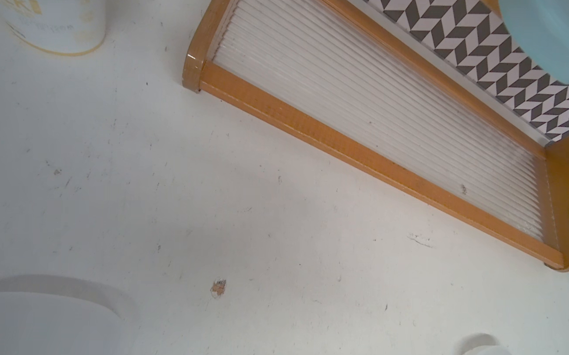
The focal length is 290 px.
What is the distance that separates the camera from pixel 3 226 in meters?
0.18

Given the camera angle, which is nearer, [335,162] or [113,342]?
[113,342]

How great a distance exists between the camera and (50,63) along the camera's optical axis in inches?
8.95

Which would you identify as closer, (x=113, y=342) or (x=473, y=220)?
(x=113, y=342)

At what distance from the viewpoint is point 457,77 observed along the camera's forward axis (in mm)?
458

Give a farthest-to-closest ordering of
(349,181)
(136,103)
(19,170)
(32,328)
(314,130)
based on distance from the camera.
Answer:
(349,181), (314,130), (136,103), (19,170), (32,328)

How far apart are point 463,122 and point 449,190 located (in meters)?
0.12

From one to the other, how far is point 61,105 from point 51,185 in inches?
2.09

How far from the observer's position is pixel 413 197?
1.036 feet

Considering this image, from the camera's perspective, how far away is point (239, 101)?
0.815 feet

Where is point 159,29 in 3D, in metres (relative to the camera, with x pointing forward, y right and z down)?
(0.270, -0.099, -0.111)

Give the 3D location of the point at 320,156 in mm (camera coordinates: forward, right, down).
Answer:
(289, 38, -18)

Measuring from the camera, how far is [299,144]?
284 millimetres

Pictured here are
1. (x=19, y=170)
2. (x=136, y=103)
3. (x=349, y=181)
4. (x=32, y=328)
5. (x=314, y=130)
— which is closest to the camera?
(x=32, y=328)

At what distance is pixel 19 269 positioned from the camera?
0.579ft

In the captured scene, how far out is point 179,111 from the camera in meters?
0.25

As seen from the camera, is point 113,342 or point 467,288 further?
point 467,288

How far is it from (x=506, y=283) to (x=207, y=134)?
37.6 centimetres

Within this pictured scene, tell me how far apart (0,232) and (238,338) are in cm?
14.6

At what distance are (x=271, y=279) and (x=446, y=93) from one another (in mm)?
335

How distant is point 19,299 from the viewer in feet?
0.56

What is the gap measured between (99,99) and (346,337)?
0.25m

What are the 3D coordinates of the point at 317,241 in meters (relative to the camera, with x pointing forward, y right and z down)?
(0.252, 0.031, 0.053)
